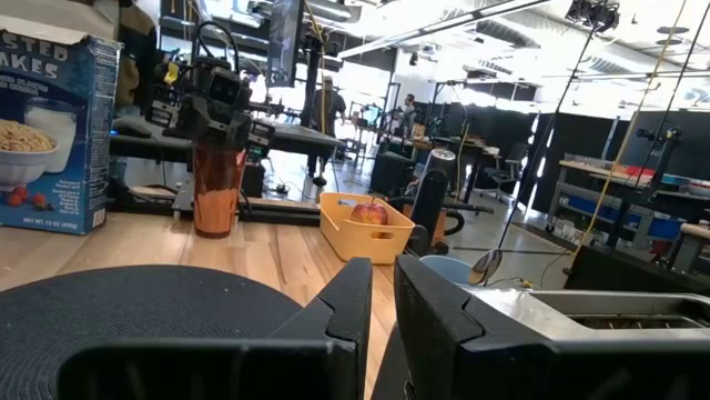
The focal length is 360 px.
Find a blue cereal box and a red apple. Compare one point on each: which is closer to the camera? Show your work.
Blue cereal box: pixel (58, 60), depth: about 47.7 cm
Red apple: pixel (368, 212), depth: about 69.3 cm
Comparison: 47.7 < 69.3
Closer: blue cereal box
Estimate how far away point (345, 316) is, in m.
0.066
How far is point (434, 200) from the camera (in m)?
1.678
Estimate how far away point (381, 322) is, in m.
0.468
